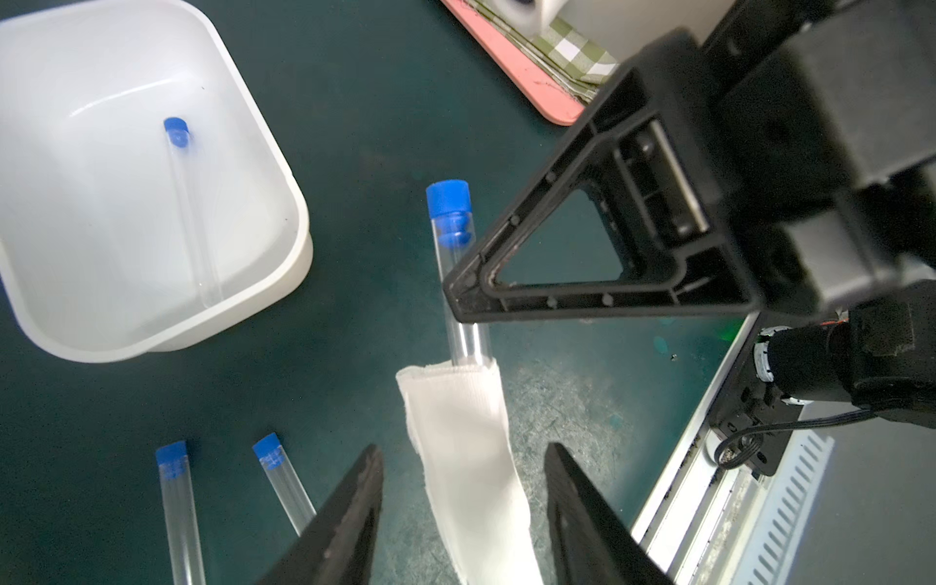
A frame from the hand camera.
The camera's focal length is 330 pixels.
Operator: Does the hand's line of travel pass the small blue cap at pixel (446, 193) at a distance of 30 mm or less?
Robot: No
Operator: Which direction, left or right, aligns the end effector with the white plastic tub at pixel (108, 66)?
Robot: Left
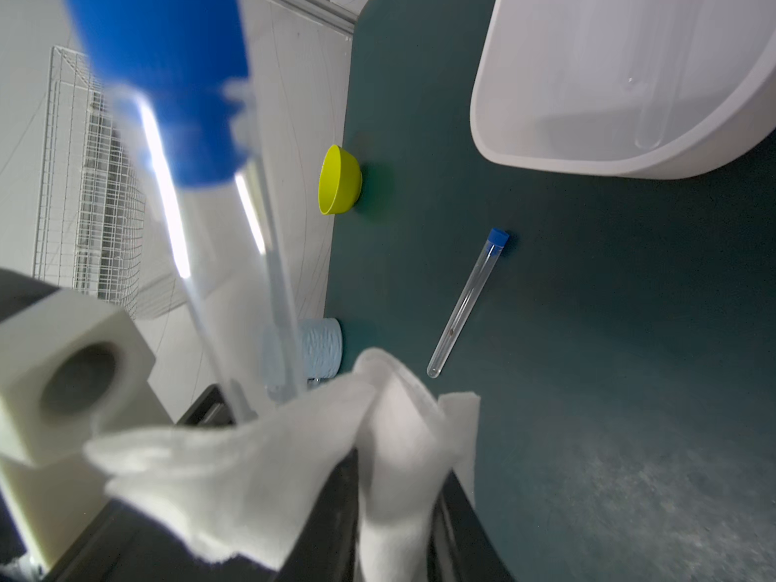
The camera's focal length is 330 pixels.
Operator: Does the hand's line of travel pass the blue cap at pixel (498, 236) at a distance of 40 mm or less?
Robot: No
